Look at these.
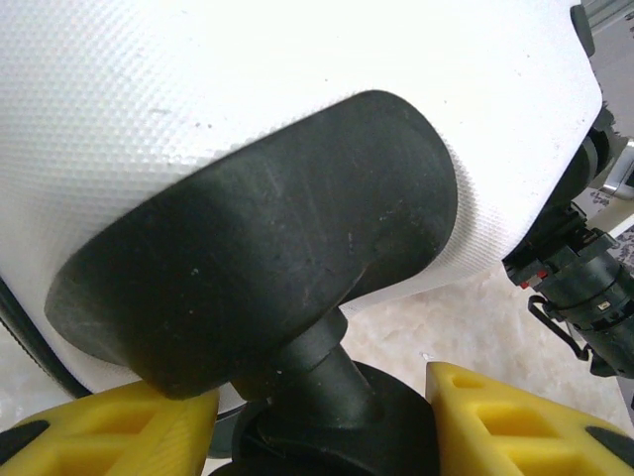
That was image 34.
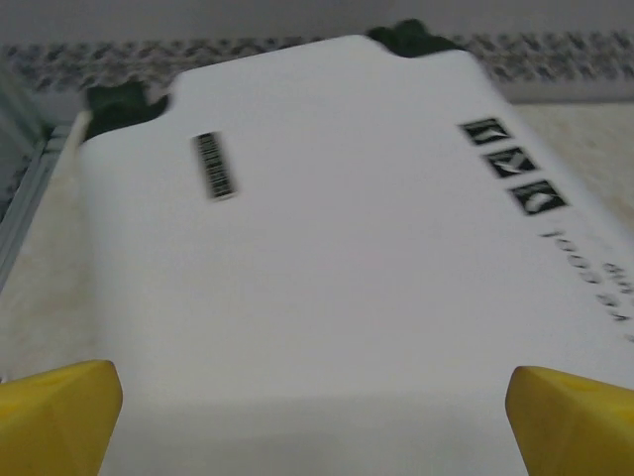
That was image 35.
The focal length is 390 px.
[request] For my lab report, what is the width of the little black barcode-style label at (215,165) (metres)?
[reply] 0.014m
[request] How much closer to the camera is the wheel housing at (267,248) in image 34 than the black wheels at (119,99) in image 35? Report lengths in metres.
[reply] 0.230m
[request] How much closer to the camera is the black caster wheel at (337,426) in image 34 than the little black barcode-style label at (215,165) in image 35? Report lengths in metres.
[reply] 0.162m
